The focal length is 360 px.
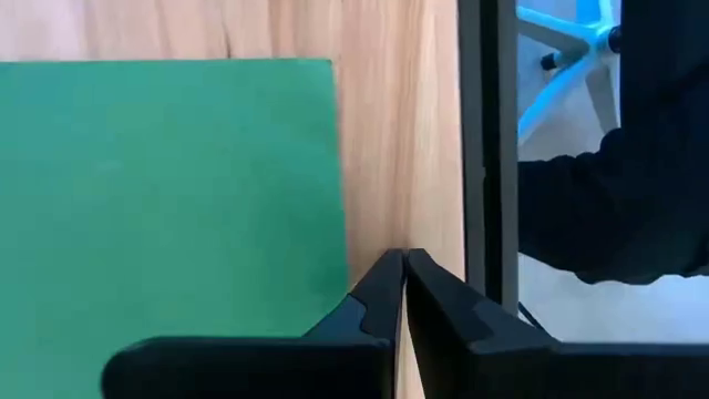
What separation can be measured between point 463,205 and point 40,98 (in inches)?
4.42

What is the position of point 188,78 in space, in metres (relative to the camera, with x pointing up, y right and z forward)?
(0.031, -0.042, 0.089)

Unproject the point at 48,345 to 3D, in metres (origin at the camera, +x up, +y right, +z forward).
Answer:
(-0.037, -0.081, 0.093)

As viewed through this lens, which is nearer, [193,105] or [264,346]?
[264,346]

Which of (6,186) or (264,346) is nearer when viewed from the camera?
(264,346)

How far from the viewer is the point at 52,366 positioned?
0.094m

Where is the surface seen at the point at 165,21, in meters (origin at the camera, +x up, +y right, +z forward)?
(0.044, -0.047, 0.086)

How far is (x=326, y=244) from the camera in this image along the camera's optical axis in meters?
0.102

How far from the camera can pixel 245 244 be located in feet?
0.322

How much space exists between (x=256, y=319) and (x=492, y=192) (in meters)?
0.079

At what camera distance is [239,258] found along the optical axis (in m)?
0.099

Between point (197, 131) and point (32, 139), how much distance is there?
0.037 meters

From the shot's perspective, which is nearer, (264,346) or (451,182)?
(264,346)

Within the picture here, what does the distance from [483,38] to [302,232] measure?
0.075 metres

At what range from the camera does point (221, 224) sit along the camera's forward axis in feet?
0.316

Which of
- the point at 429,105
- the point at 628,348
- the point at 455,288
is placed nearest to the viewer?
the point at 628,348

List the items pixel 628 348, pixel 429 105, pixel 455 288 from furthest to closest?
pixel 429 105 → pixel 455 288 → pixel 628 348

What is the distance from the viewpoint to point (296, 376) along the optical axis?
0.118 ft

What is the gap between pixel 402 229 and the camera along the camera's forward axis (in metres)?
0.105

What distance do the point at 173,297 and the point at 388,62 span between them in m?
0.087

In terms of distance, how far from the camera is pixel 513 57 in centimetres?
10.3

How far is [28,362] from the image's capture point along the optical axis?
0.304 feet

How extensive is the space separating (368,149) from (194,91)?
0.155 feet
